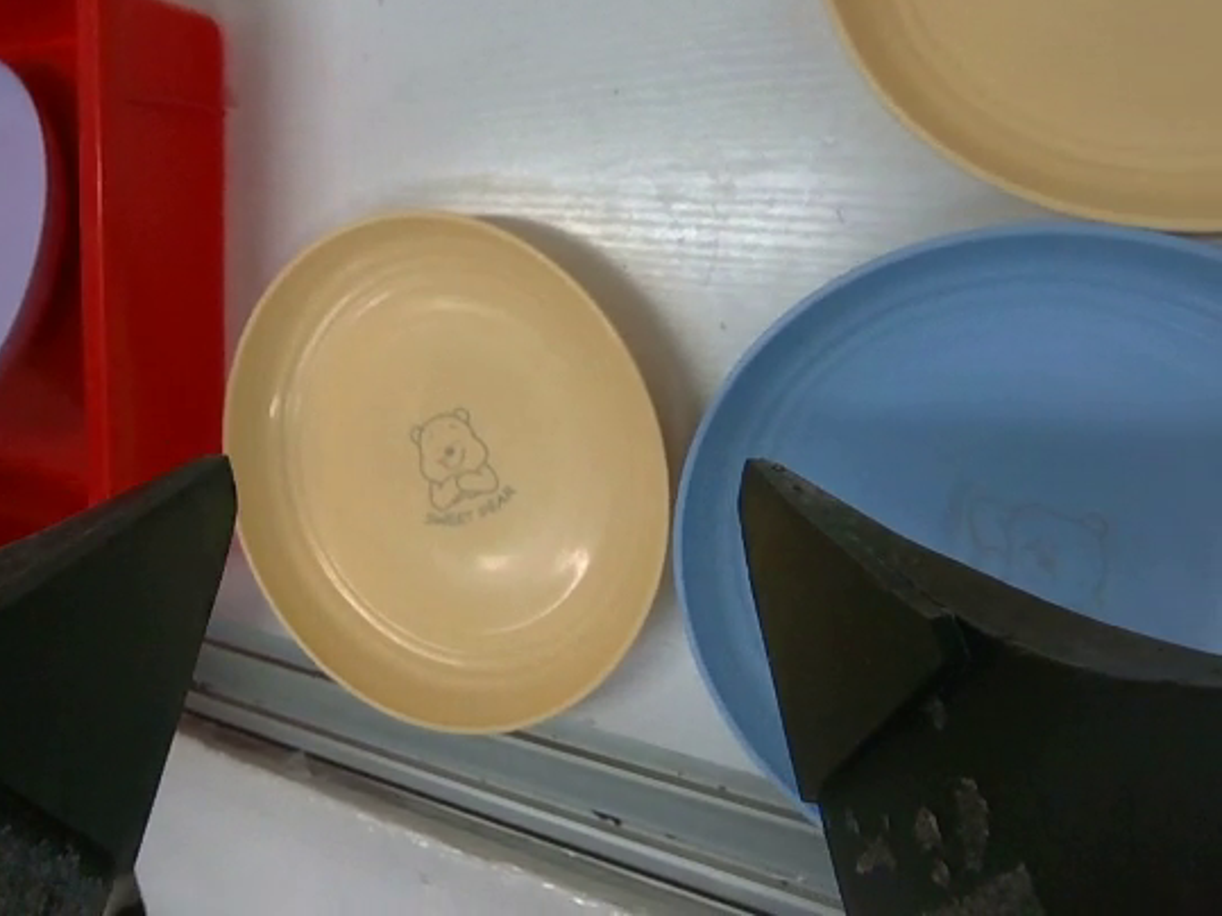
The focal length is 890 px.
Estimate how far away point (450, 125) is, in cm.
34.4
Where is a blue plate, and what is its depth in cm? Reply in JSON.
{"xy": [1003, 393], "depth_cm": 25.9}
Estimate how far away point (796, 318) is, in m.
0.26
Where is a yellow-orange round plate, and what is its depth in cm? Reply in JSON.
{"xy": [443, 440], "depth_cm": 36.0}
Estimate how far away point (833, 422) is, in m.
0.28
